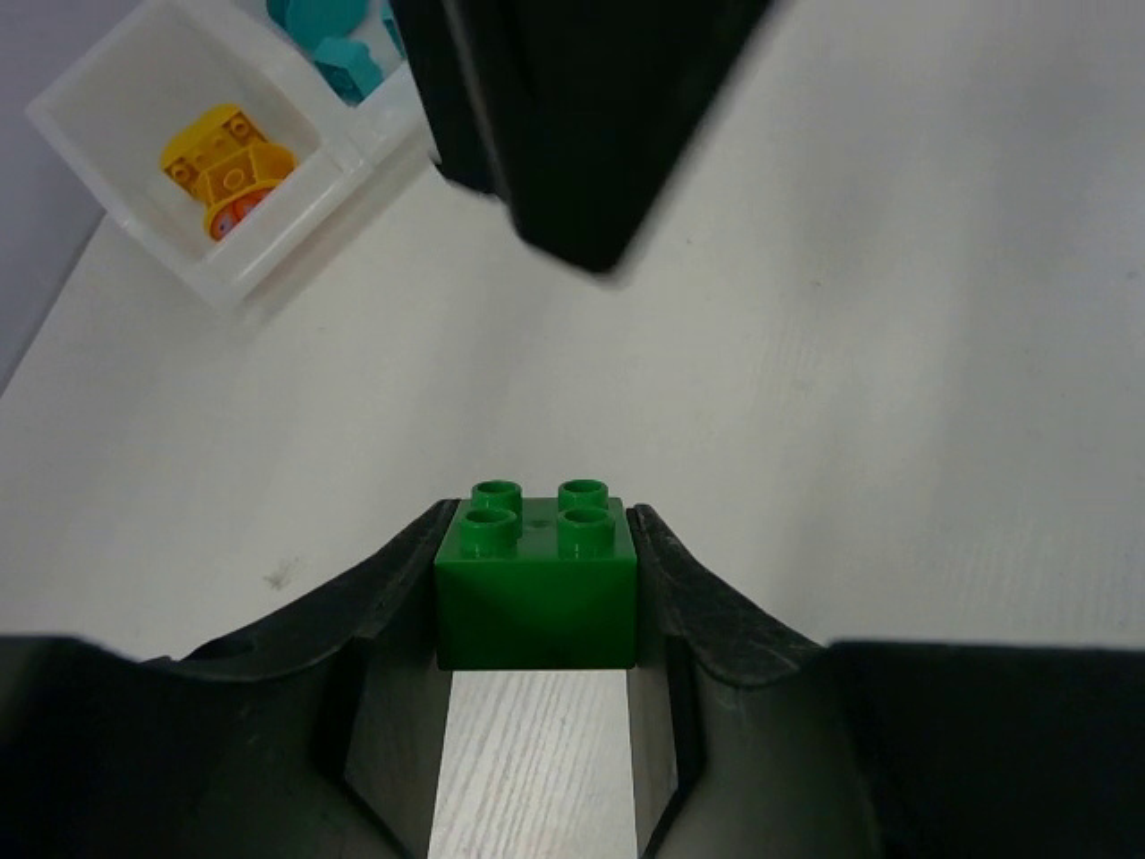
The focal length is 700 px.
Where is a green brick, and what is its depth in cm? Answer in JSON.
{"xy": [534, 571], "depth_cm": 10.4}
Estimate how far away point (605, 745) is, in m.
0.291
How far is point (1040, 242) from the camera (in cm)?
31.5
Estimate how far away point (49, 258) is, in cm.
47.5
